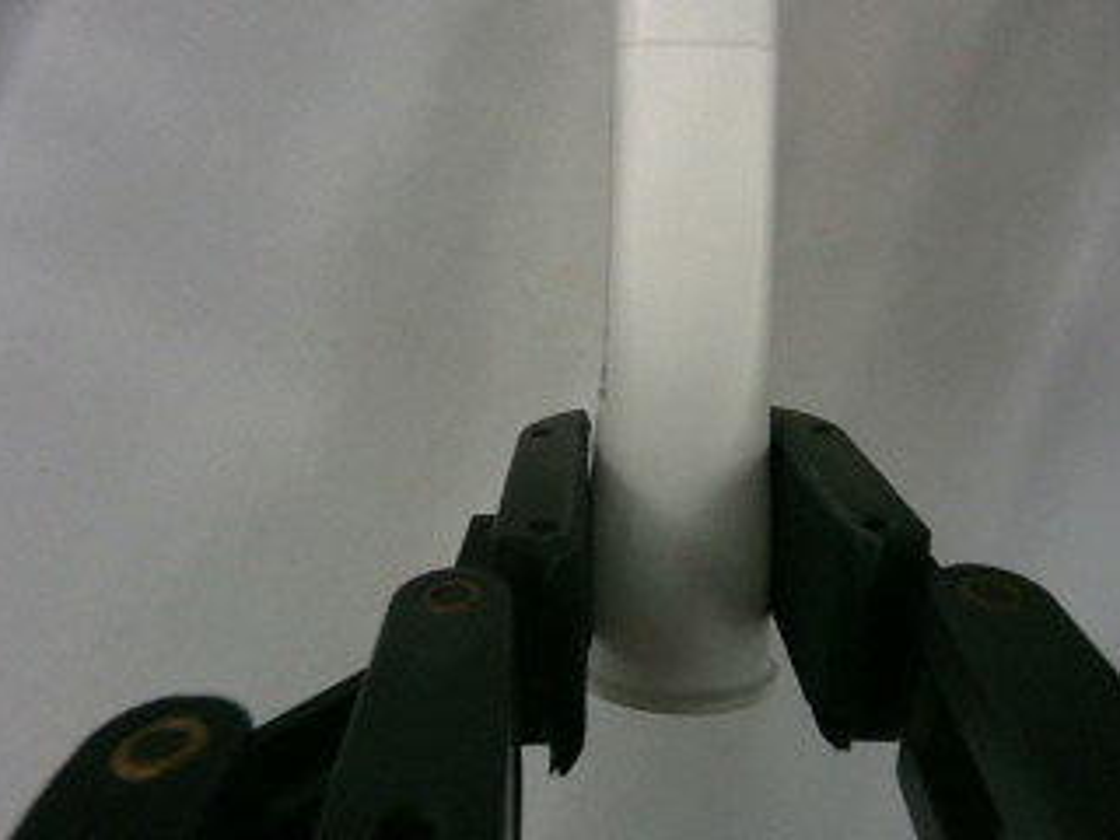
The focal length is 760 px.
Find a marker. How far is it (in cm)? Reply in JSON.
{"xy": [684, 351], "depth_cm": 7.6}
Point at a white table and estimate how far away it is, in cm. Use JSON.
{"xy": [190, 316], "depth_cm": 15.5}
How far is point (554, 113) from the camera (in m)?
0.163
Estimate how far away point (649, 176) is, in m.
0.076
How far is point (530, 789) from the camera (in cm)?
16.2
